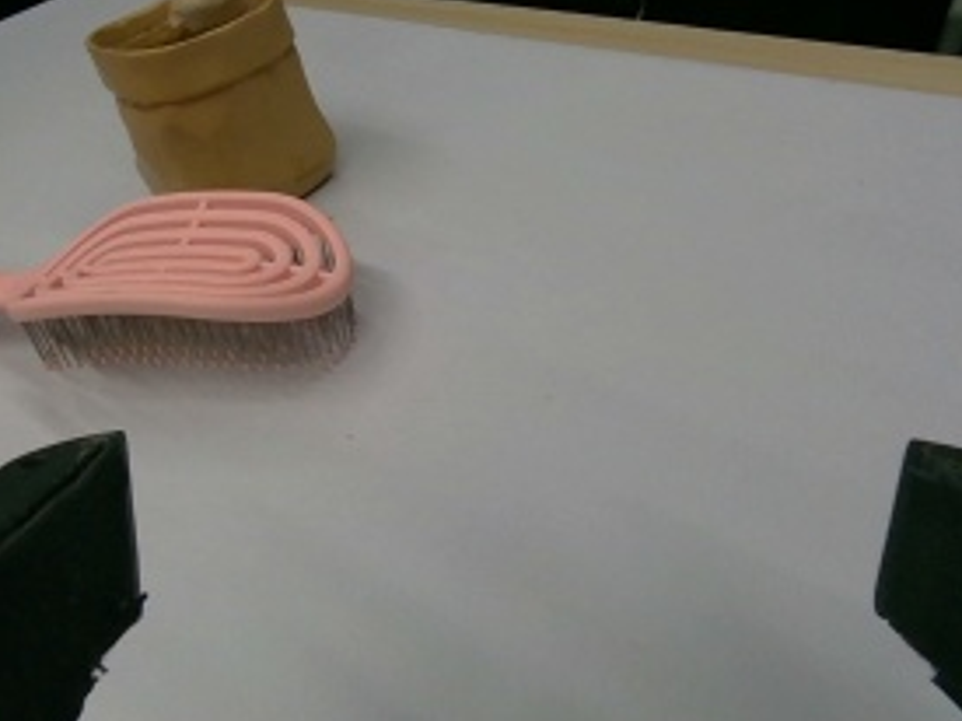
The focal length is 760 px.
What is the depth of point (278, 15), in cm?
29.3
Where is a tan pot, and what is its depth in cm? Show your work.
Location: (222, 117)
Endpoints: (129, 137), (302, 71)
Span in pixels = √((302 − 129)² + (137 − 71)²) = 185 px
Real span ≈ 7.4 cm
Distance = focal length × real span ÷ span in pixels = 760 × 7.4 ÷ 185 = 30.4 cm
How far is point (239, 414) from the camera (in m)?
0.243
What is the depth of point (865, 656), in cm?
16.1
